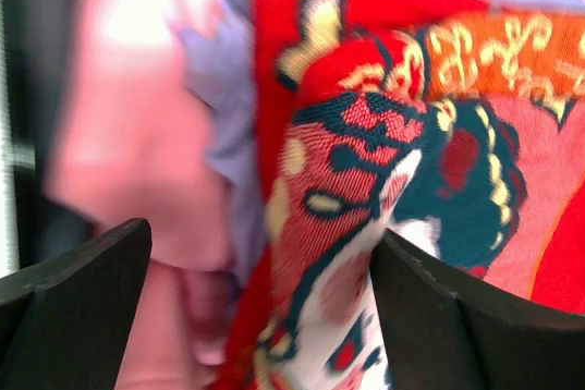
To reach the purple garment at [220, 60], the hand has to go left.
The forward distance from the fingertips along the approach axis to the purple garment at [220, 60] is 5.4 centimeters.
